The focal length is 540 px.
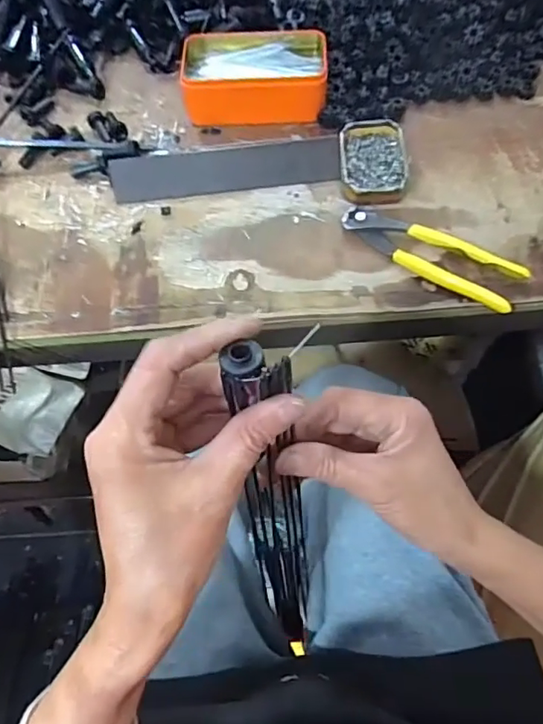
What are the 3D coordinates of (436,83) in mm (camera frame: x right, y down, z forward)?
(166, -278, 553)

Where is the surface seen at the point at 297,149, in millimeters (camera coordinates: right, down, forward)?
(25, -198, 516)

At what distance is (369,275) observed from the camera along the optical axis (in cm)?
47.4

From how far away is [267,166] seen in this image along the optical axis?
522mm

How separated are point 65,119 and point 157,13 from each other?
15.4 cm

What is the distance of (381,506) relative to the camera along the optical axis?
289 millimetres

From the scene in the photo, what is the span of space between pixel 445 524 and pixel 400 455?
4.5cm

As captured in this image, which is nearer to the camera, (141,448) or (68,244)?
(141,448)

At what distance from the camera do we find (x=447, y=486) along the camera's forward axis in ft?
0.94

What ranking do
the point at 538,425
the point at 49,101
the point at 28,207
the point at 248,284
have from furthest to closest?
1. the point at 538,425
2. the point at 49,101
3. the point at 28,207
4. the point at 248,284

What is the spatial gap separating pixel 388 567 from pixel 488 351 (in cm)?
87.8

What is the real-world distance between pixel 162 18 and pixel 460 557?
0.60 m

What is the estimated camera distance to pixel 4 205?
53.6cm

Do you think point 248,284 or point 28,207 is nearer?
point 248,284

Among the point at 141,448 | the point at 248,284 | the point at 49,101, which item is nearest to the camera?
the point at 141,448

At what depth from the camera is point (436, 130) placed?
1.783 feet

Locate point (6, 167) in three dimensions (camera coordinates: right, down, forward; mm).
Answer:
(-265, -193, 559)

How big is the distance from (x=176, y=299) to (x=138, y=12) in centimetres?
35.0

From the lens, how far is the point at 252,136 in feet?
1.83

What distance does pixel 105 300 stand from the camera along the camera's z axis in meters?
0.48

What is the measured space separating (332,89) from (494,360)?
2.703 feet

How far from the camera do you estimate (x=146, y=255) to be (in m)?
0.50
